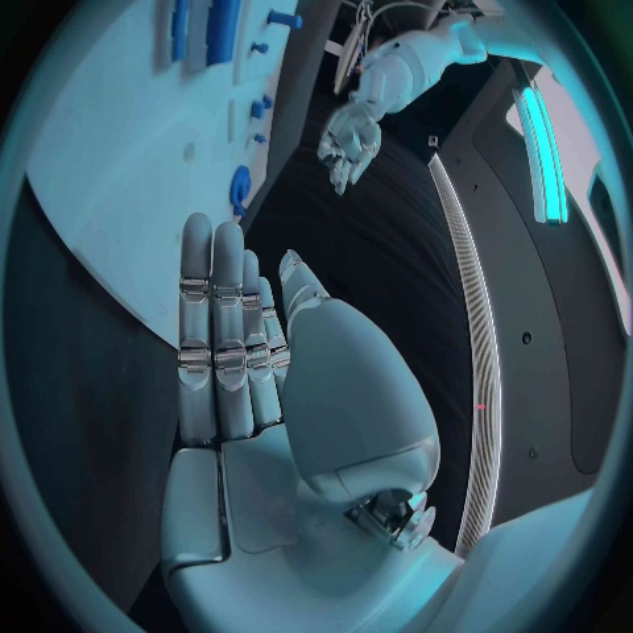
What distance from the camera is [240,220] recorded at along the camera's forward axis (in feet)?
1.14

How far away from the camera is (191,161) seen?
142mm

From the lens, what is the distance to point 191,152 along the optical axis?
0.14m

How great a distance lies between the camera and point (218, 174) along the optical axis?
0.21m

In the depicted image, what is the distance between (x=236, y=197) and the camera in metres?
0.28

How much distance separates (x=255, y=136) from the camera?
0.25 m

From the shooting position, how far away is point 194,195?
0.17m

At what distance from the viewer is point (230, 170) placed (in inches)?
9.24

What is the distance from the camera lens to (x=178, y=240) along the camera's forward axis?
0.17m
